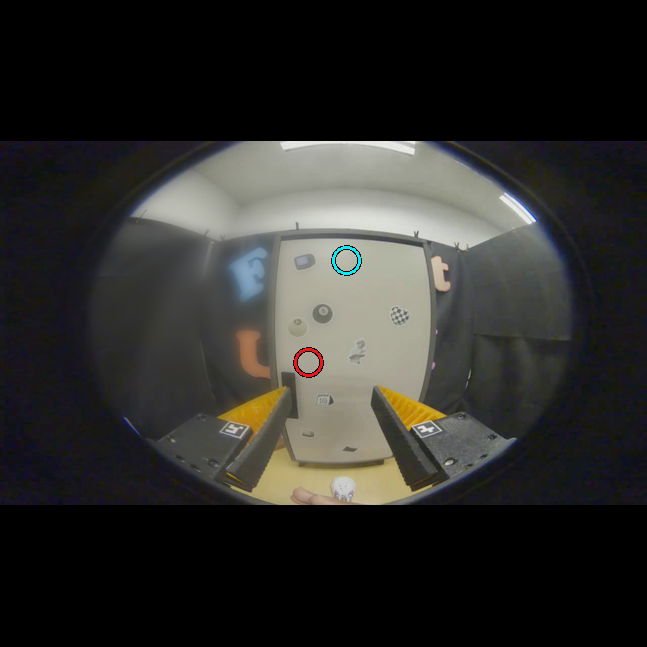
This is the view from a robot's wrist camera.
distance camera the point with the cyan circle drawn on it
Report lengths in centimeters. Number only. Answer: 32.9
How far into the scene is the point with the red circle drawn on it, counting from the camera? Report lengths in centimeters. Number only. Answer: 33.9
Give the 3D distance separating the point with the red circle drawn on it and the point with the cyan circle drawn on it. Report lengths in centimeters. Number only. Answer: 26.7
